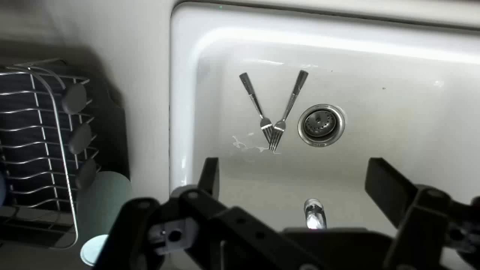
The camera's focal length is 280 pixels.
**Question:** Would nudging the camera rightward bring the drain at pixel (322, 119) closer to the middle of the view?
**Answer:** yes

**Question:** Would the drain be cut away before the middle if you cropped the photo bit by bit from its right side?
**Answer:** yes

